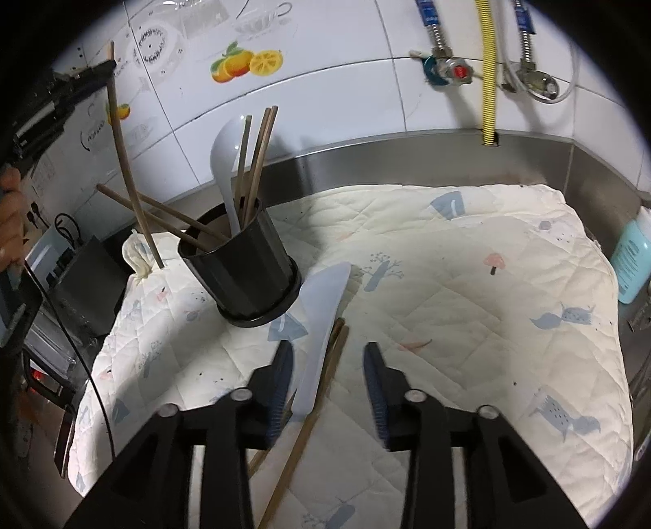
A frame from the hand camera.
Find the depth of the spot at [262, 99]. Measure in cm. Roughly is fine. Looks like 26 cm.
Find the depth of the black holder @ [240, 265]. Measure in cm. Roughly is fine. Looks like 22 cm.
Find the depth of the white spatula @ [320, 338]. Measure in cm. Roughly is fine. Looks like 24 cm.
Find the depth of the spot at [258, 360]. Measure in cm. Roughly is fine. Looks like 24 cm.
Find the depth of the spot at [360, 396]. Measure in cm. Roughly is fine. Looks like 19 cm.
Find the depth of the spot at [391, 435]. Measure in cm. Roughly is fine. Looks like 6 cm.
